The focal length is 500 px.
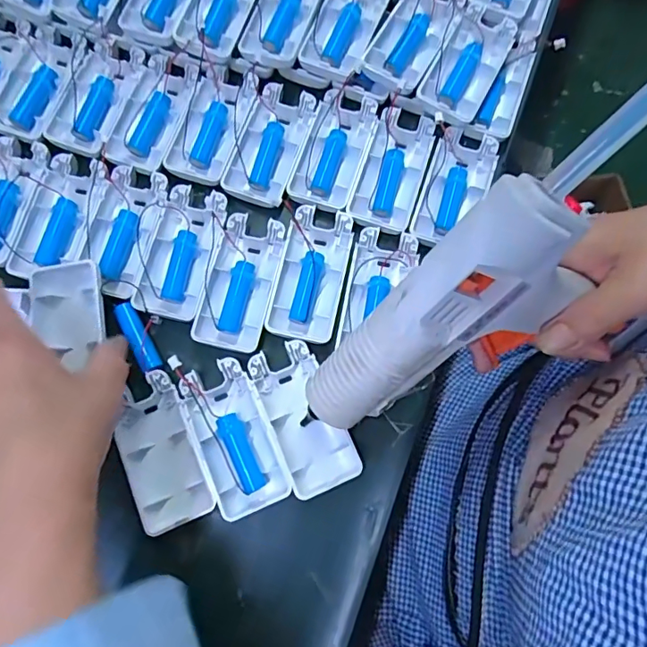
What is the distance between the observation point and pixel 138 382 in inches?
12.74

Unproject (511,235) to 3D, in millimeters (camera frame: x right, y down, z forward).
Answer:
(77, -36, 205)

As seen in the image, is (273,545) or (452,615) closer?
(273,545)

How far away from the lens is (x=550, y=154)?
46.67 inches

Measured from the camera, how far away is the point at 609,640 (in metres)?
0.18

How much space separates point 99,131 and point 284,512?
0.29m

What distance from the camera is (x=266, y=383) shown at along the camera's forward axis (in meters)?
0.32

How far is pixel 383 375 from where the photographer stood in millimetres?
259

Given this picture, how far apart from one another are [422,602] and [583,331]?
9.96 inches

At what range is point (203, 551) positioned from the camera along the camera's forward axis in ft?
1.00

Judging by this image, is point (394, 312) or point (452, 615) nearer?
point (394, 312)

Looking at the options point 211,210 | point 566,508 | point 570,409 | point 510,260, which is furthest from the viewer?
point 211,210

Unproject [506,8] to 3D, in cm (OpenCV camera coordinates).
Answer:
(13.7, -23.6, 37.2)

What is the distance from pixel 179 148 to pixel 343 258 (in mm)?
144

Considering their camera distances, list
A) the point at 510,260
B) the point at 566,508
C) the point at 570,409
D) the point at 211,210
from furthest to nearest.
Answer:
1. the point at 211,210
2. the point at 570,409
3. the point at 566,508
4. the point at 510,260

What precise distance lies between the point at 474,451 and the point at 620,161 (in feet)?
3.60

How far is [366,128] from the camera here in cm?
37.0

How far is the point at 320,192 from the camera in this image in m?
0.35

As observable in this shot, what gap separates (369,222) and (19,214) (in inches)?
9.42

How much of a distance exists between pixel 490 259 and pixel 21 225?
1.006ft

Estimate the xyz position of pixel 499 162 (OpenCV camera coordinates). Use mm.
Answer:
(128, -118, 363)

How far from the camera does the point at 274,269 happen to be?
334 millimetres
